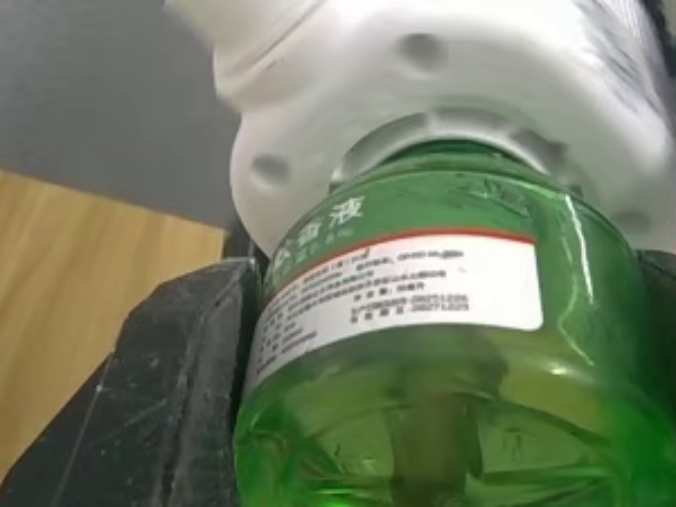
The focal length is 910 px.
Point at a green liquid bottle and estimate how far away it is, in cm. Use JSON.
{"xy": [458, 433], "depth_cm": 8.0}
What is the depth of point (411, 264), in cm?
8.0
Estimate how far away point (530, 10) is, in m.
0.107
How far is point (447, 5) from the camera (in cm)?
10.6
